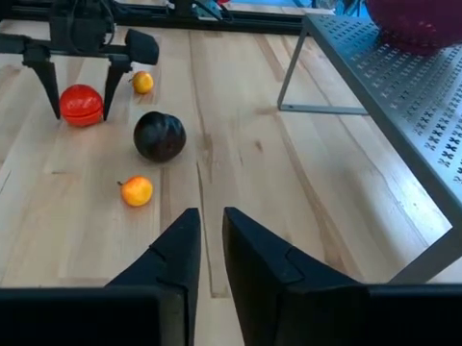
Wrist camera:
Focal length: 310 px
I want a half-size crop that includes the dark ball at (x=158, y=130). Which half do I discard, right or left? right
Looking at a transparency of this image from the side where it reads correctly, is the small orange fruit at (x=137, y=188) to the right or left? left
With image rows numbered from the top starting at zero, is the row number of the small orange fruit at (x=137, y=188) larger than that of the red ball at (x=81, y=104)? yes
Which side of the red ball at (x=81, y=104) is its far side from the gripper, right or left, as the camera sees it? left
If this photo were rotated 90 degrees counterclockwise, would the dark ball at (x=158, y=130) end up above or below the red ball at (x=81, y=104)? above
